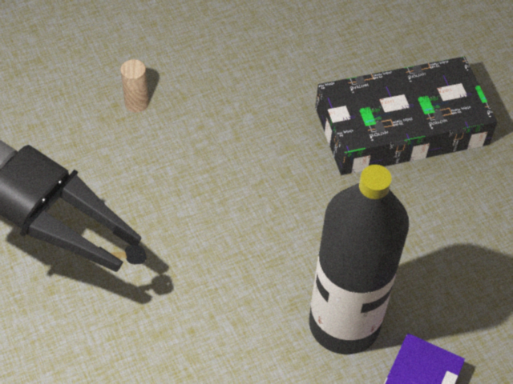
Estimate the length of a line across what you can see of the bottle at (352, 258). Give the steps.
Physical size ≈ 8.4 cm
Endpoints: (319, 253), (398, 265)
Size in the image = sqrt((398 - 319)^2 + (265 - 253)^2) = 80 px
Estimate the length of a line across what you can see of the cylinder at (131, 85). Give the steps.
Physical size ≈ 3.2 cm
Endpoints: (122, 87), (146, 84)
Size in the image = sqrt((146 - 122)^2 + (87 - 84)^2) = 24 px
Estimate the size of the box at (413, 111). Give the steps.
Physical size ≈ 22.1 cm
Endpoints: (324, 130), (485, 97)
Size in the image = sqrt((485 - 324)^2 + (130 - 97)^2) = 164 px
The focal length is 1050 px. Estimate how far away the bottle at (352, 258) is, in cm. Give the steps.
Depth = focal length * physical size / size in the image = 1050 * 8.4 / 80 = 110.2 cm
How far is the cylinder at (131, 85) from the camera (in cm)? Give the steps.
Depth = focal length * physical size / size in the image = 1050 * 3.2 / 24 = 140.0 cm
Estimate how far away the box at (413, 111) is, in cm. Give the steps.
Depth = focal length * physical size / size in the image = 1050 * 22.1 / 164 = 141.5 cm
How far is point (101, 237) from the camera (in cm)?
133.4
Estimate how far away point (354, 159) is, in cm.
137.4
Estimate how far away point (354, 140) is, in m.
1.366
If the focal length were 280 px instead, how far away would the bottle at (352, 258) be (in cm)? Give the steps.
Depth = focal length * physical size / size in the image = 280 * 8.4 / 80 = 29.4 cm
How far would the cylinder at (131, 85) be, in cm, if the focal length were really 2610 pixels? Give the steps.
Depth = focal length * physical size / size in the image = 2610 * 3.2 / 24 = 348.0 cm
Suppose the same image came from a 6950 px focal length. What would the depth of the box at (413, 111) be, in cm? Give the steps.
Depth = focal length * physical size / size in the image = 6950 * 22.1 / 164 = 936.6 cm
